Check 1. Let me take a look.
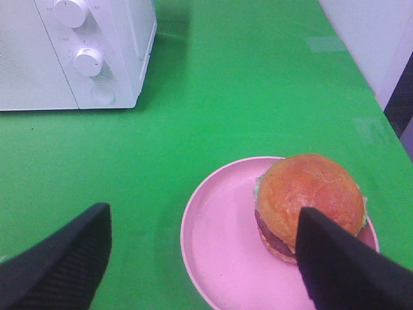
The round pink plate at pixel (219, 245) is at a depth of 37 cm.
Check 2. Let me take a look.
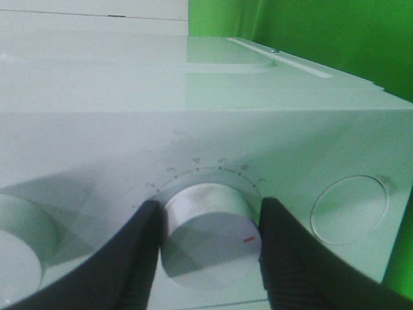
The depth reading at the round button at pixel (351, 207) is 13 cm.
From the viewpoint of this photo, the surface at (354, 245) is 14 cm away.
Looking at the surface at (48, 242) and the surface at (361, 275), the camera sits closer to the surface at (361, 275).
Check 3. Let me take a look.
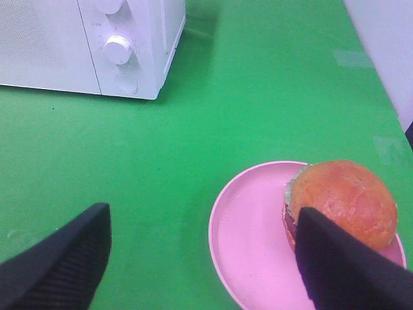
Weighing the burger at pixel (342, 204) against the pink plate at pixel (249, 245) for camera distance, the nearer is the burger.
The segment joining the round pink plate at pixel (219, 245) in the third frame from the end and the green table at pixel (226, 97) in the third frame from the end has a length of 27 cm.
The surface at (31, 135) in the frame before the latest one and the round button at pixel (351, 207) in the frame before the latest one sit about 12 cm from each other.
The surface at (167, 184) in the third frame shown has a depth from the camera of 43 cm.
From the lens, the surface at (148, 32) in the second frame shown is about 75 cm away.
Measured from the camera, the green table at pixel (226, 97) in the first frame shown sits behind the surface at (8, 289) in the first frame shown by 49 cm.
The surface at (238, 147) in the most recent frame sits 47 cm from the camera.
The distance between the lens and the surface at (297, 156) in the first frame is 33 cm.
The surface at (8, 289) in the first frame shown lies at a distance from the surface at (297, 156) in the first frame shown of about 29 cm.
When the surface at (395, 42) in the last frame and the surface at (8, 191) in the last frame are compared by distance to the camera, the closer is the surface at (8, 191) in the last frame.
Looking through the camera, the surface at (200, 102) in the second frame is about 11 cm away.
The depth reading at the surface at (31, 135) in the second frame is 10 cm.
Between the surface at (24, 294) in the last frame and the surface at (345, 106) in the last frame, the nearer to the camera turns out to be the surface at (24, 294) in the last frame.
